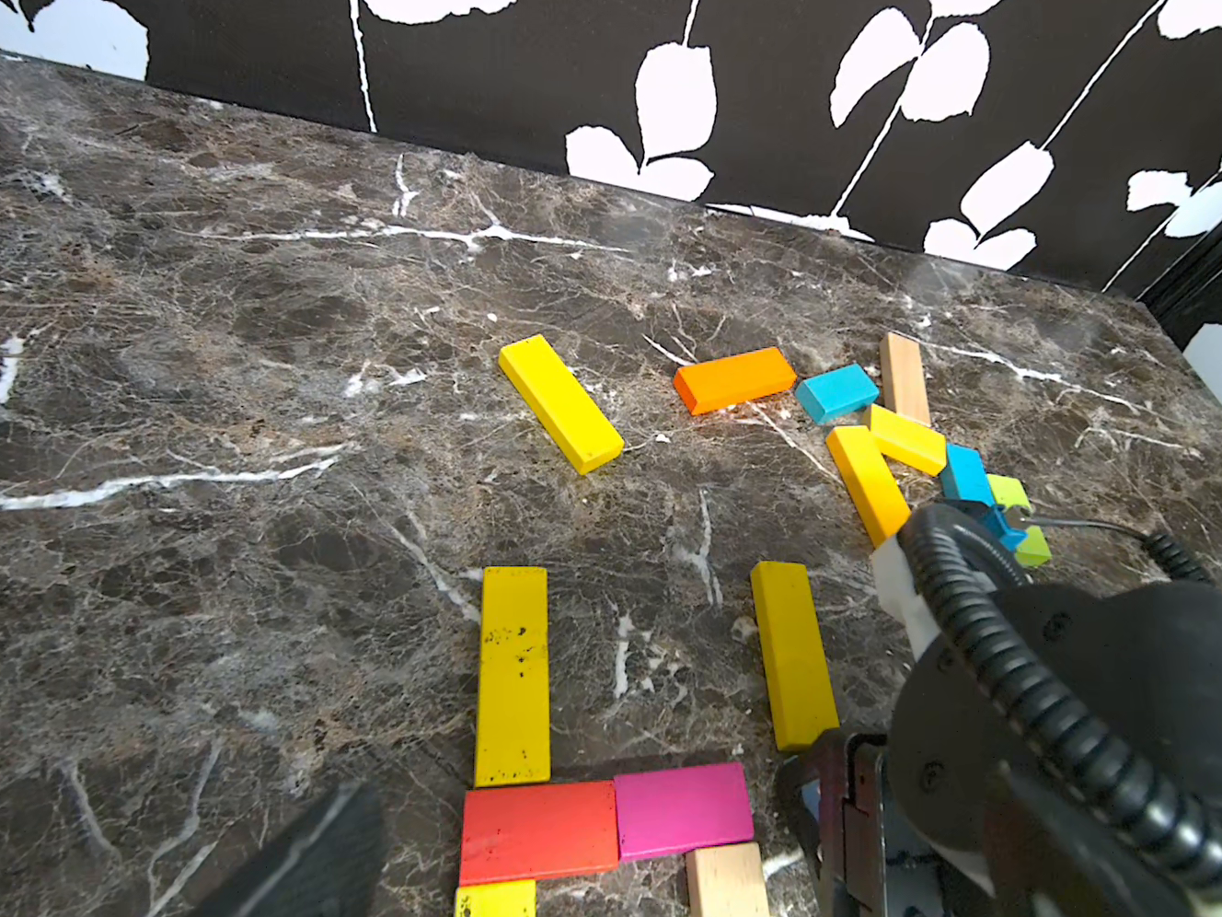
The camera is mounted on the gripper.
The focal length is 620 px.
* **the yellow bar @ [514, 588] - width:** 3 cm
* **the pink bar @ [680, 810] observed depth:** 26 cm
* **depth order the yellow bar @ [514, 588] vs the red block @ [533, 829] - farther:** the yellow bar
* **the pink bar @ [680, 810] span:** 6 cm
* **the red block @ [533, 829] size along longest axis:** 6 cm
